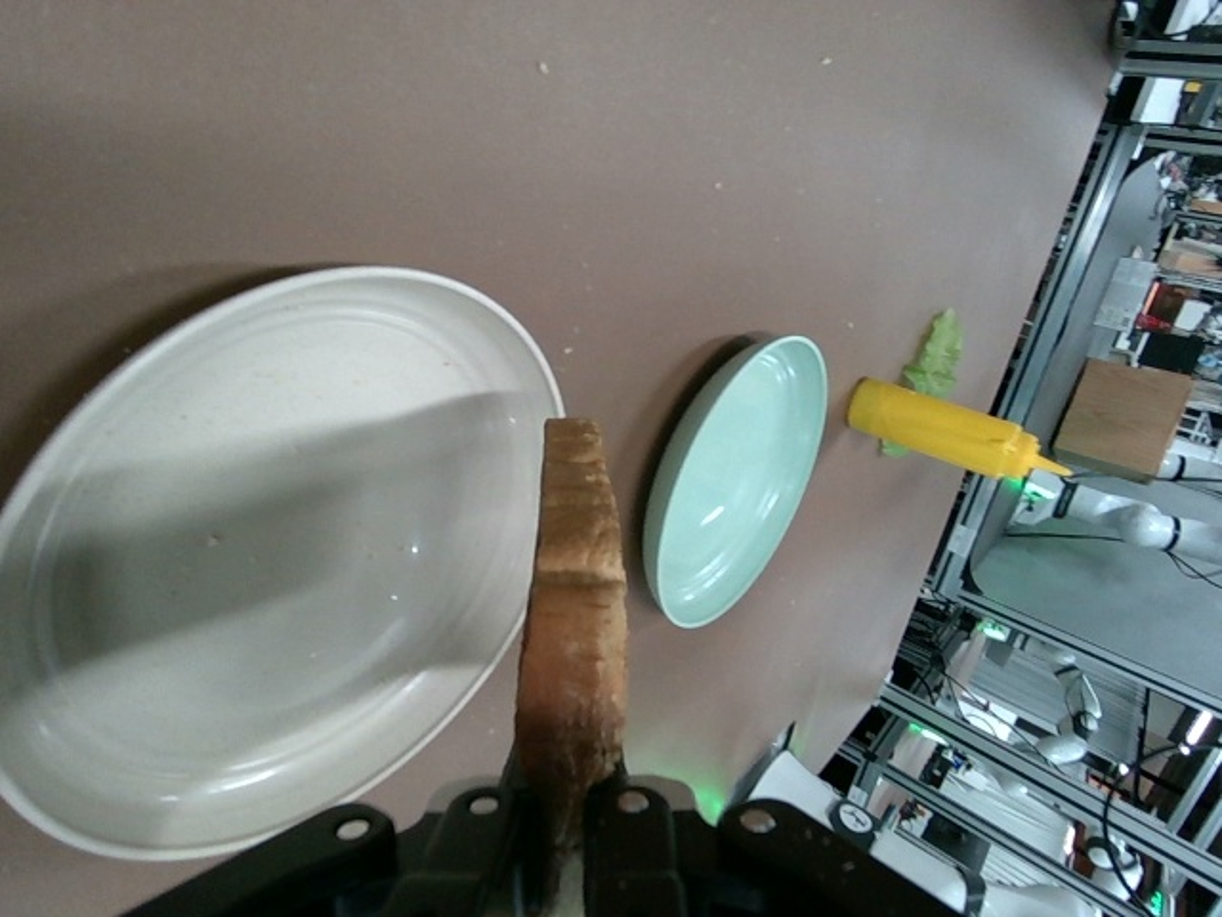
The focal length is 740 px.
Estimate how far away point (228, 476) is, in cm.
21.5
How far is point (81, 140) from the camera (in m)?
0.17
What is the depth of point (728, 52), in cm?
34.1
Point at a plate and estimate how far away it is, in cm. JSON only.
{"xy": [739, 453], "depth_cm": 50.6}
